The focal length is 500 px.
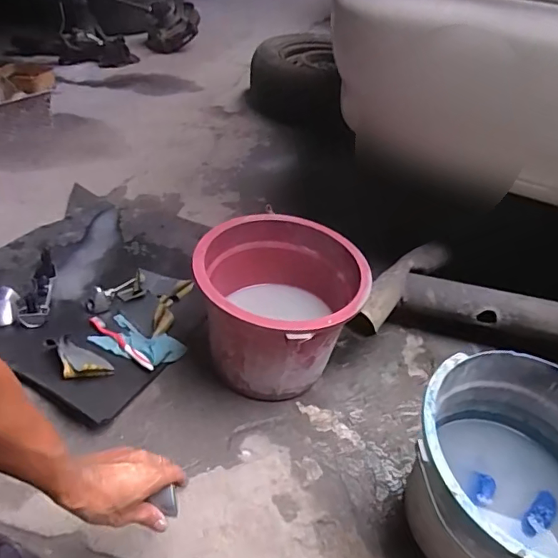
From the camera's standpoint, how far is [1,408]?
365 mm

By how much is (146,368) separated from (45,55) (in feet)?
7.333

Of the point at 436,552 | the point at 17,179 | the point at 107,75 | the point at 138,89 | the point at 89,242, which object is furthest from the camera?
the point at 107,75

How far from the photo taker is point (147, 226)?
1.220 metres

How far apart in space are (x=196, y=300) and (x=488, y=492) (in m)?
0.606

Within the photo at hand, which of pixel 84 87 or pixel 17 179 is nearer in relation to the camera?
pixel 17 179

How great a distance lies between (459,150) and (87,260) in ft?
2.726

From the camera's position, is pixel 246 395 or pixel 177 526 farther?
pixel 246 395

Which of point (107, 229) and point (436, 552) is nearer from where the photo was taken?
point (436, 552)

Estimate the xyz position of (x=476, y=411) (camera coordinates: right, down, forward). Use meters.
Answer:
(0.294, 0.198, 0.738)

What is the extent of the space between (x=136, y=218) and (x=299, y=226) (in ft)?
1.864

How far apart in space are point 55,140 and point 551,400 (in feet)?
5.207

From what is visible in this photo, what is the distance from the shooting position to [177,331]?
0.951m

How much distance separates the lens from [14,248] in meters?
1.140

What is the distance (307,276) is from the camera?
36.20 inches

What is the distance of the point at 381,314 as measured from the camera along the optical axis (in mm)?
848

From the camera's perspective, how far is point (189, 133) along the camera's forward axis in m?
1.817

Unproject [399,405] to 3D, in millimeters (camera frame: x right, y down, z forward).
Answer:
(212, 222, 871)

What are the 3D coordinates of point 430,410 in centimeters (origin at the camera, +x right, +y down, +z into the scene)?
(17.9, 15.6, 58.8)

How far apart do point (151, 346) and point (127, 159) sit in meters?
0.879

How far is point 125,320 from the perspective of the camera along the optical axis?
3.134 feet

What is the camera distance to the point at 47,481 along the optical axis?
0.433 metres

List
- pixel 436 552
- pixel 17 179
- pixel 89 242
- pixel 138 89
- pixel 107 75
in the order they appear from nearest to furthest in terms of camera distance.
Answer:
1. pixel 436 552
2. pixel 89 242
3. pixel 17 179
4. pixel 138 89
5. pixel 107 75
